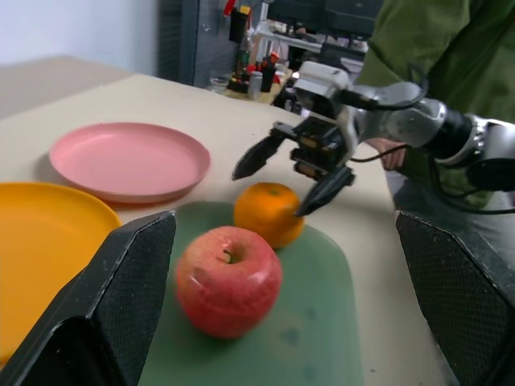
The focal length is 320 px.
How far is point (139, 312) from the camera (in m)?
0.072
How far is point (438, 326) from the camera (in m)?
0.078
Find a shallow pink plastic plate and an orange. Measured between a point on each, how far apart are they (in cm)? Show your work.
Shallow pink plastic plate: at (127, 162), depth ≈ 41.7 cm
Orange: at (265, 208), depth ≈ 30.4 cm
Difference in the image plane ≈ 18.9 cm
Depth difference = 41.7 - 30.4 = 11.3 cm
Distance = √(difference in the image plane² + depth difference²) = √(18.9² + 11.3²) = 22.0 cm
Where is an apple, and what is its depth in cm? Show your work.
Pixel: (228, 271)
Opposite edges: (189, 318), (265, 242)
Size in the image = √((265 - 189)² + (318 - 242)²) = 107 px
Actual size ≈ 7.5 cm
Distance from the camera = focal length · actual size / size in the image = 320 · 7.5 / 107 = 22.4 cm
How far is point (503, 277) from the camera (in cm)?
6.1
